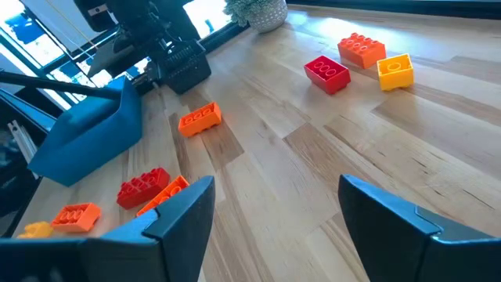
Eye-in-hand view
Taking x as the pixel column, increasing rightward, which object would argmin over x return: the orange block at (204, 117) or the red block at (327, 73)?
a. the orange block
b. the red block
a. the orange block
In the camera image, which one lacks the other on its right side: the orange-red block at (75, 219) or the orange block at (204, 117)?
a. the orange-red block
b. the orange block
b. the orange block
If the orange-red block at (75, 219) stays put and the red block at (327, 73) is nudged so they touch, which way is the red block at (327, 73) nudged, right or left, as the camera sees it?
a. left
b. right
a. left
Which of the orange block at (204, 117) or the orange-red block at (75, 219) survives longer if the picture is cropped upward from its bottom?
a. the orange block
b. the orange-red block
a. the orange block
